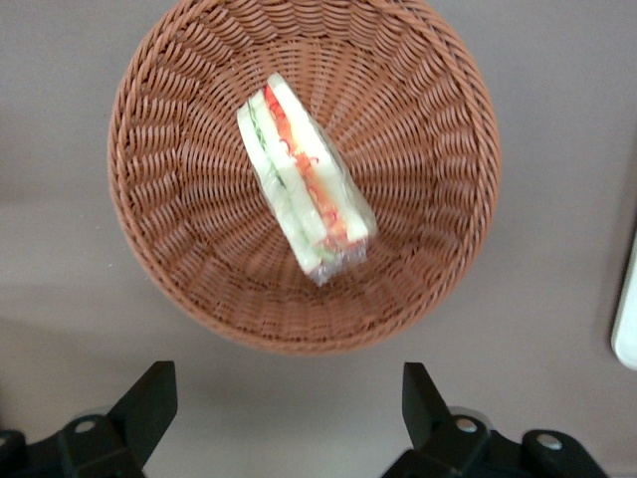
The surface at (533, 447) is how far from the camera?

0.094 meters

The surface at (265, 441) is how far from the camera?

0.442 meters

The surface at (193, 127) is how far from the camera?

0.318 meters

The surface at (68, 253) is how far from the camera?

0.372 meters

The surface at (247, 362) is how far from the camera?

0.408 meters

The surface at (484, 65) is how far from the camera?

0.308 meters

